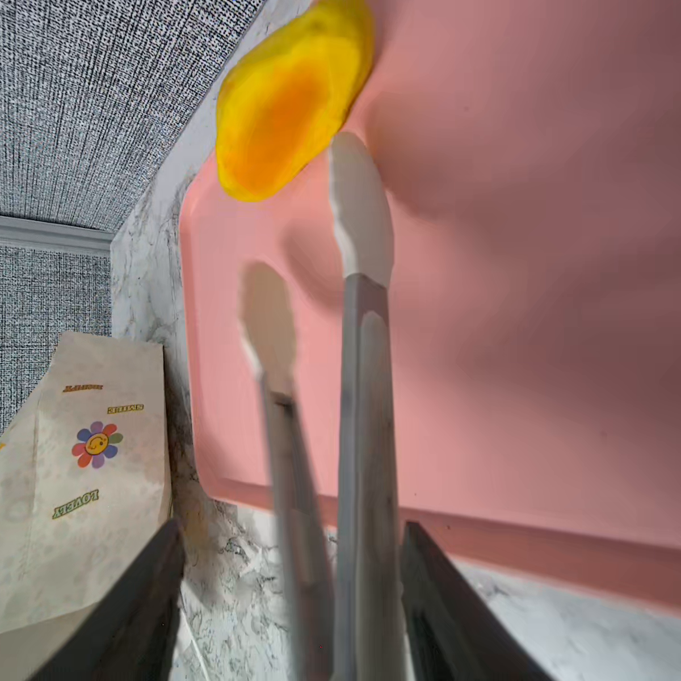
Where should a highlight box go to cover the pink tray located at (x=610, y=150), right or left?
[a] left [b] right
[b]
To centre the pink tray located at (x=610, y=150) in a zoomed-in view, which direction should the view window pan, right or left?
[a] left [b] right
[b]
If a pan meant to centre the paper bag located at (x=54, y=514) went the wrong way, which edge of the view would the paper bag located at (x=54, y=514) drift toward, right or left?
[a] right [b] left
[b]
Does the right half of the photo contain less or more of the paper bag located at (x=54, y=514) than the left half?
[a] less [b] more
[a]
